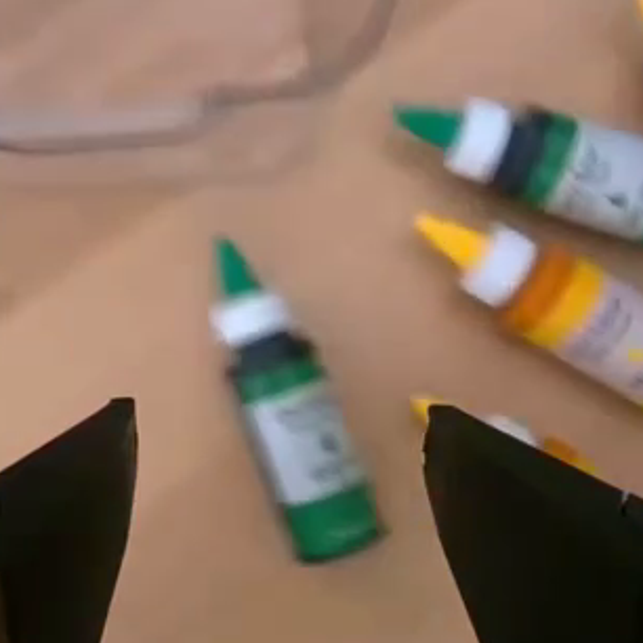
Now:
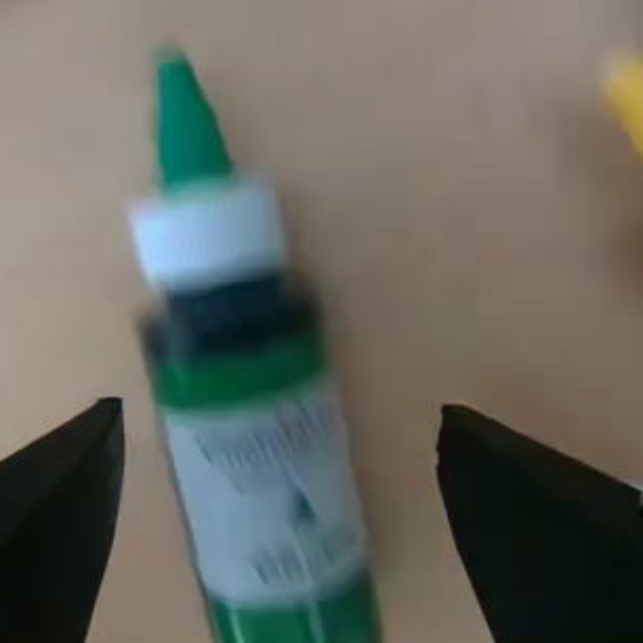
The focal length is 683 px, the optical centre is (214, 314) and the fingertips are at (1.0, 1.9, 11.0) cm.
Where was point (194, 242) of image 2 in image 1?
[248, 320]
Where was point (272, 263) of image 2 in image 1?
[284, 325]
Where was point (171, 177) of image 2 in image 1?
[231, 292]
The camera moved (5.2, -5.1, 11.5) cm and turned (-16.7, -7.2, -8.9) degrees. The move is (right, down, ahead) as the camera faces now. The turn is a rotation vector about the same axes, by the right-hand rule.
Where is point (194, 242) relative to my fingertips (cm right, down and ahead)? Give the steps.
In image 1: (248, 320)
Lens distortion: small
Without the rotation = (248, 320) rotated by (16.7, 7.2, 8.9) degrees = (353, 127)
Shift in x = 353 − 194 = 159 px
Pixels from centre = 353 − 214 = 139 px
Depth = (focal length × move right − pixels from centre × move ahead) / shift = (683 × 5.2 − 139 × 11.5) / 159 = (3551.6 − 1598.5) / 159 = 1953.1 / 159 = 12.3 cm
Right of the camera = (x − centre x) × depth / focal length = (194 − 214) × 12.3 / 683 = -0.4 cm
Down from the camera = (y − centre y) × depth / focal length = (242 − 314) × 12.3 / 683 = -1.3 cm
Offset = (right, down, depth) − fingertips = (-0.4, -1.3, 12.3) − (1.0, 1.9, 11.0) = (-1.4, -3.2, 1.3) cm
Is that point where the fingertips would close? no
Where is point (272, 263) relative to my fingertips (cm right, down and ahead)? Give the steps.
In image 1: (284, 325)
Lens distortion: small
Without the rotation = (284, 325) rotated by (16.7, 7.2, 8.9) degrees = (390, 138)
Shift in y = 138 − 263 = -125 px
Pixels from centre = 138 − 314 = -176 px
Depth = (focal length × move down − pixels from centre × move ahead) / shift = (683 × (-5.1) − (-176) × 11.5) / (-125) = (-3483.3 − (-2024)) / (-125) = -1459.3 / (-125) = 11.7 cm
Right of the camera = (x − centre x) × depth / focal length = (272 − 214) × 11.7 / 683 = 1.0 cm
Down from the camera = (y − centre y) × depth / focal length = (263 − 314) × 11.7 / 683 = -0.9 cm
Offset = (right, down, depth) − fingertips = (1.0, -0.9, 11.7) − (1.0, 1.9, 11.0) = (0.0, -2.8, 0.7) cm
Is that point where the fingertips would close? no
